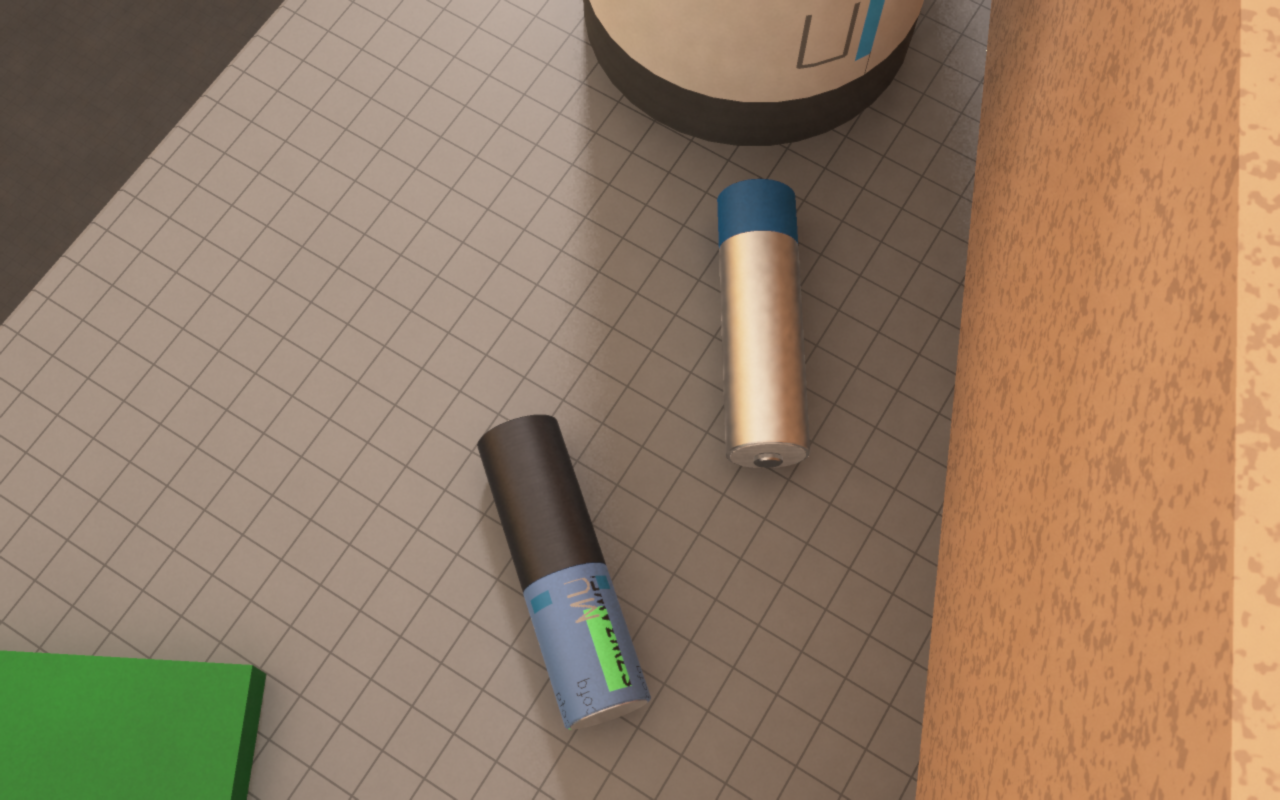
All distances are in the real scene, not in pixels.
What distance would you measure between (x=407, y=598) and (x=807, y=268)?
9.4cm

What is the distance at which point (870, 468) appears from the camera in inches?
9.06

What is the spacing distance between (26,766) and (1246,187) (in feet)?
0.616

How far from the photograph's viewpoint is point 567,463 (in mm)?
219

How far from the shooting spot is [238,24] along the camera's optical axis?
1.248 meters

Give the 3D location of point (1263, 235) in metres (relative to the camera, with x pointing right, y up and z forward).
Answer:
(0.053, 0.014, 0.112)

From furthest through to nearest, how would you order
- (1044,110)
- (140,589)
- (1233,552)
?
(140,589) → (1044,110) → (1233,552)

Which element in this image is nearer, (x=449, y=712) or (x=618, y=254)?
(x=449, y=712)

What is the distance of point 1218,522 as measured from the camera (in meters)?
0.106

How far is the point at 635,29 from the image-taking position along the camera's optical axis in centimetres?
23.4

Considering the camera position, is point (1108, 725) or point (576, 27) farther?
point (576, 27)

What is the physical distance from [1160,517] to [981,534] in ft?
0.245

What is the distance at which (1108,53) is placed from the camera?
0.165 meters

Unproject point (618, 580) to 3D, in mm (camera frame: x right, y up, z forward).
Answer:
(-4, -31, 223)

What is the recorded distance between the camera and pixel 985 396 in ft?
0.679

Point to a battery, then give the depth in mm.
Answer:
(562, 572), 209 mm

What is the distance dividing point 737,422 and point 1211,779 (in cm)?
12.7

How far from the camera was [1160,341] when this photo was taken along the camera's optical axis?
127 mm
